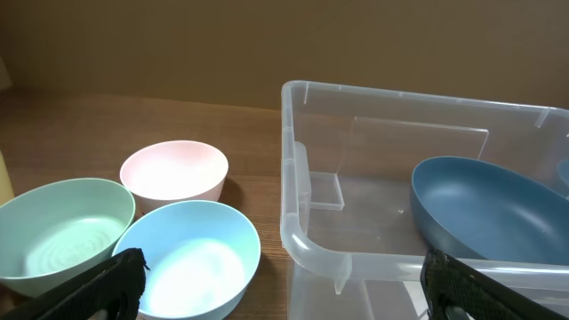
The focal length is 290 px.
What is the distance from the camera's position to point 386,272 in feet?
0.47

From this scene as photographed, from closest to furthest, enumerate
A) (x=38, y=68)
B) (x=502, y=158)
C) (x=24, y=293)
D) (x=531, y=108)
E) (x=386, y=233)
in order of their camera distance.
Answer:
(x=24, y=293) < (x=386, y=233) < (x=531, y=108) < (x=502, y=158) < (x=38, y=68)

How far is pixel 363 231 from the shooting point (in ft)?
1.12

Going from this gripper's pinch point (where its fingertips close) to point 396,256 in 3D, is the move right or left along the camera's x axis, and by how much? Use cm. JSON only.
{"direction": "right", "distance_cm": 5.7}

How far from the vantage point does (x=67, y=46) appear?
1.797ft

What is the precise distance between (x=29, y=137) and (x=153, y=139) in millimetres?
180

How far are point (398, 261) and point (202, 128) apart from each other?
1.441ft

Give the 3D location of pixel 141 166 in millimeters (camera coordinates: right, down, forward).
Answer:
(-174, 7, 348)

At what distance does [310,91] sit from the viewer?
1.182 ft

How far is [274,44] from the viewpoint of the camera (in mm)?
544

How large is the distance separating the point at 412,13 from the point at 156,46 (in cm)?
47.9

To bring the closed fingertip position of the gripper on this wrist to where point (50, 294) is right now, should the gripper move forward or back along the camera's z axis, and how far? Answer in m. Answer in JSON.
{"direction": "back", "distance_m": 0.032}

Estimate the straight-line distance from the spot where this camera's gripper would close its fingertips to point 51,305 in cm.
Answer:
6.0

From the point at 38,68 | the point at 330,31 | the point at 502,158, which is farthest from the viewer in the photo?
the point at 38,68

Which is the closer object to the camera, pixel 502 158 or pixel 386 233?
pixel 386 233

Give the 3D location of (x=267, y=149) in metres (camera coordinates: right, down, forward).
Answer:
(-0.030, -0.018, 0.475)

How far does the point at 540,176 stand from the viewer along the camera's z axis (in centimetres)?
40.1

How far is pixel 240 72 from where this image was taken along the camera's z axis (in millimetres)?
575

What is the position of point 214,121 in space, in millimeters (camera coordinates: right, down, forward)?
(-133, -74, 544)

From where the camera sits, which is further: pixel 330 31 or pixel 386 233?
pixel 330 31

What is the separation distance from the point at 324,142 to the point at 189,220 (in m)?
0.20

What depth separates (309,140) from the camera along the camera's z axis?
39.7 cm

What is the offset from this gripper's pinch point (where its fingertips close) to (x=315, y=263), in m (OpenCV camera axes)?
(0.016, 0.017, 0.048)

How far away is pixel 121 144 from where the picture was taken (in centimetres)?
44.7

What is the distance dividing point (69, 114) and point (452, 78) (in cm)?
73.0

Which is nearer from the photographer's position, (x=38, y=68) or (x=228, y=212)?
(x=228, y=212)

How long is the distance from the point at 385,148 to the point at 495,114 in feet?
0.48
